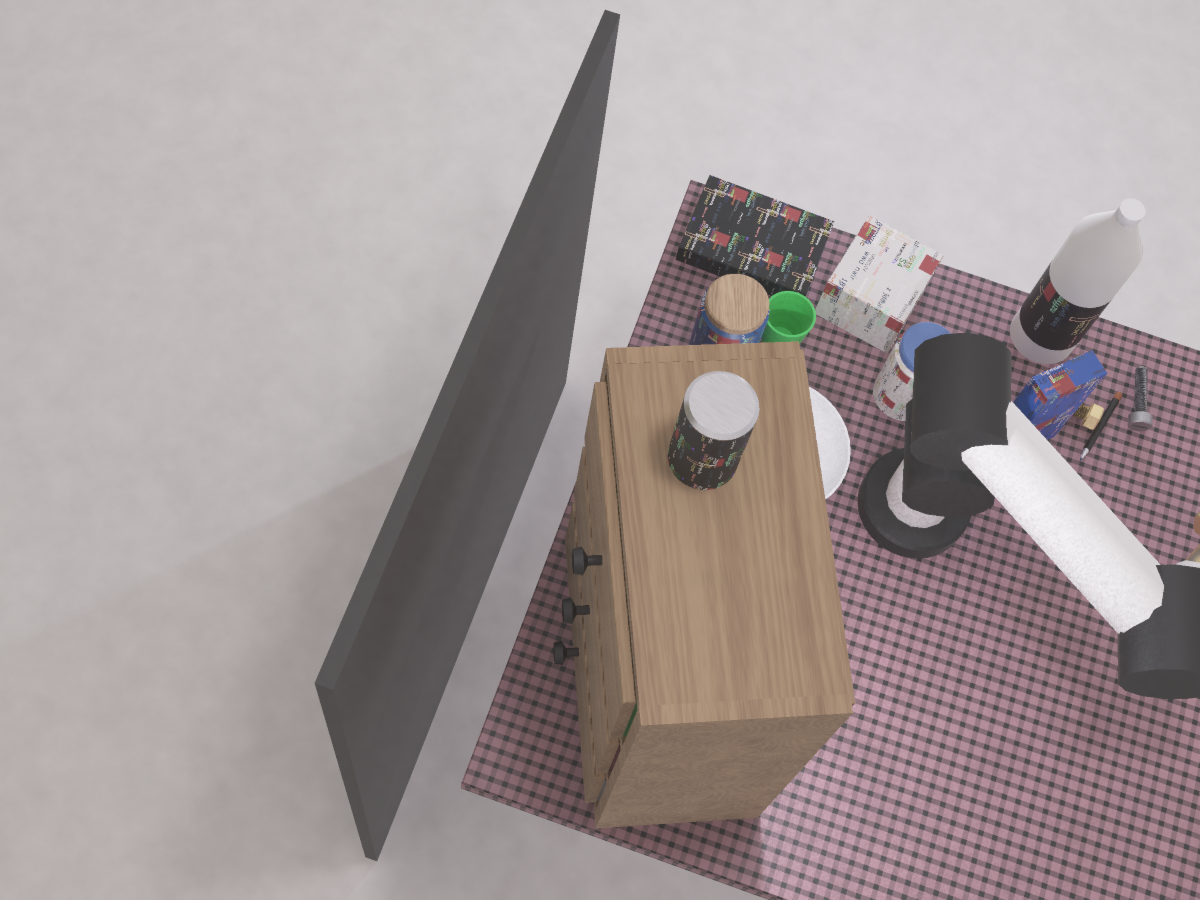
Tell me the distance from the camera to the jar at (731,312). 193 cm.
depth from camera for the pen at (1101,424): 208 cm.
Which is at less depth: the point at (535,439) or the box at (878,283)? The box at (878,283).
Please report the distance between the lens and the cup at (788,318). 208 cm.
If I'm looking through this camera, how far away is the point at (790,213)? 214 cm.
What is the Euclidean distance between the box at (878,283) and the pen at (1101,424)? 35 cm.
